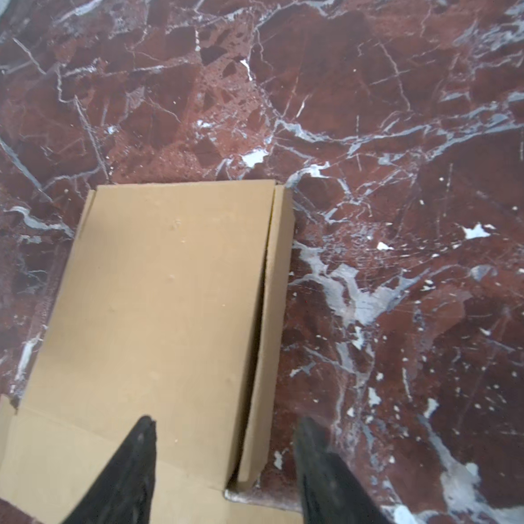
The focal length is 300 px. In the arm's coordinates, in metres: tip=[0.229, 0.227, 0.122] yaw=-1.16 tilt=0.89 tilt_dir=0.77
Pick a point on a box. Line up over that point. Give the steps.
Box: at (165, 327)
Where the gripper would land: (287, 401)
Offset right in the picture ≈ -0.061 m
Offset up in the picture ≈ 0.041 m
Picture right, in the arm's axes = (cos(yaw), sin(yaw)) = (cos(-1.16), sin(-1.16)) = (0.399, -0.917)
Picture up, in the arm's axes = (-sin(yaw), cos(yaw)) = (0.917, 0.399)
Move = offset right × picture right + offset up × picture up = -0.061 × (0.399, -0.917) + 0.041 × (0.917, 0.399) = (0.013, 0.072) m
Goal = tip + move = (0.229, 0.227) + (0.013, 0.072) = (0.242, 0.299) m
Distance to move = √(0.013² + 0.072²) = 0.073 m
Lined up to begin with (within 0.02 m)? 0.073 ≥ 0.02, so no
